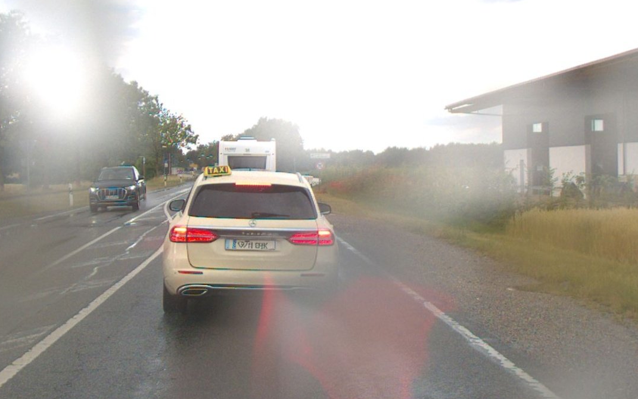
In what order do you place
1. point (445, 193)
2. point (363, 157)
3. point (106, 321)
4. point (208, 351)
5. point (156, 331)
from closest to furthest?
point (208, 351), point (156, 331), point (106, 321), point (445, 193), point (363, 157)

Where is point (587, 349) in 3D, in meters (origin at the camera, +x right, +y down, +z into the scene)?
(2.41, 1.28, 8.87)

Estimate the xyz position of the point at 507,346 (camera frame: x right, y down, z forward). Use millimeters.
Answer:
(1629, 1214, 8526)

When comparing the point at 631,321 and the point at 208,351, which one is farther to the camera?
the point at 631,321

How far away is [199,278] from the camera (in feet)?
29.8

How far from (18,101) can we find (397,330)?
6096 centimetres

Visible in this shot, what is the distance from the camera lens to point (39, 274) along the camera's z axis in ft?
46.0

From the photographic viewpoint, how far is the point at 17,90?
65714 mm

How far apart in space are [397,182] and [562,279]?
3480 cm

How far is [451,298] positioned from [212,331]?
167 inches

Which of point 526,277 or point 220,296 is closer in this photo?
point 220,296

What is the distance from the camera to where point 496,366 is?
773cm

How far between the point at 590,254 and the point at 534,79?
147 feet

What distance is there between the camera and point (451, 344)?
849 centimetres

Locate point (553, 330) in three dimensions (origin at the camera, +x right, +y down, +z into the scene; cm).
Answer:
(240, 128, 1006)

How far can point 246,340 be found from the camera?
8701mm

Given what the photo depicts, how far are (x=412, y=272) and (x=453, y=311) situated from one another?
15.6 feet

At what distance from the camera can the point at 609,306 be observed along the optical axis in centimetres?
1194

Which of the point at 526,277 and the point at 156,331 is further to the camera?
the point at 526,277

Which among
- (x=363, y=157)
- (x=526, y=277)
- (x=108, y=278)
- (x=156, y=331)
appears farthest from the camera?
(x=363, y=157)

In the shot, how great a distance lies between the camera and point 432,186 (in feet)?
135

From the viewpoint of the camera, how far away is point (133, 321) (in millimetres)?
9668

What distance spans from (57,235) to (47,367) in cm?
1589
